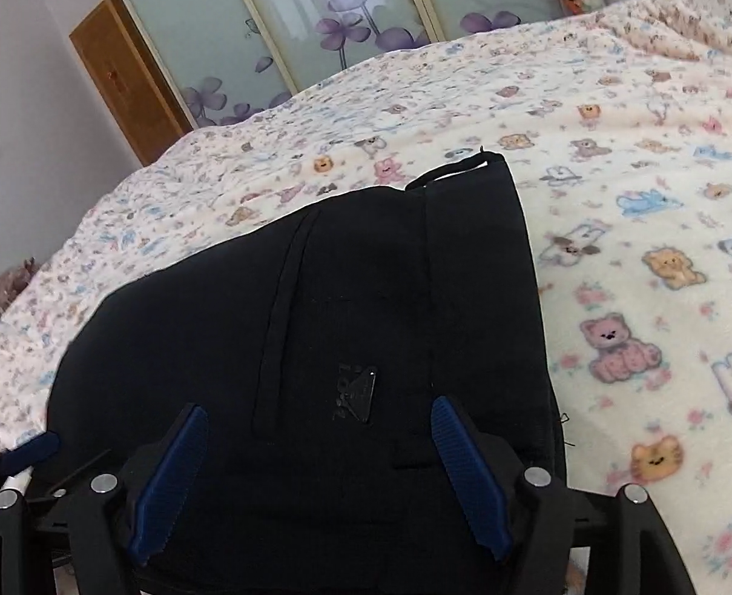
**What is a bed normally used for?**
A bed is normally used for sleeping or resting.

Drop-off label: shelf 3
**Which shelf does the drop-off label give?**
Shelf 3

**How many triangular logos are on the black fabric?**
One

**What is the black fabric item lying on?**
A blanket with an animal print

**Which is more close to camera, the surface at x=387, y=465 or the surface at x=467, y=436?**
surface at x=467, y=436

